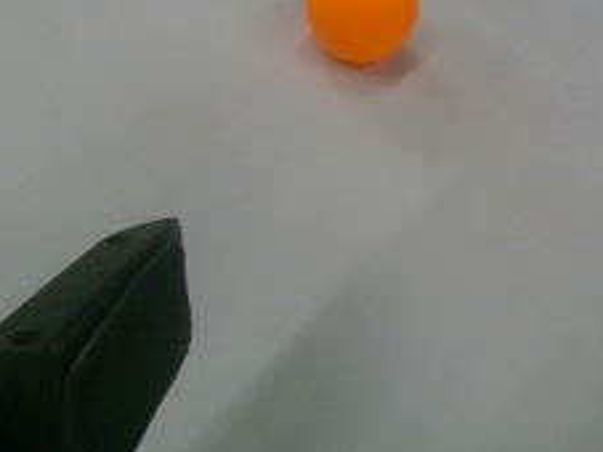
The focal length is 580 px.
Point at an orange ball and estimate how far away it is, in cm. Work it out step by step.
Pixel: (362, 3)
Endpoints: (306, 3), (418, 3)
Size in pixels = 418 - 306 = 112 px
True size ≈ 3.8 cm
Depth = focal length * true size / size in pixels = 580 * 3.8 / 112 = 19.7 cm
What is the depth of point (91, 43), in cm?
19.8
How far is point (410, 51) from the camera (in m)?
0.223
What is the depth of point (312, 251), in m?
0.166
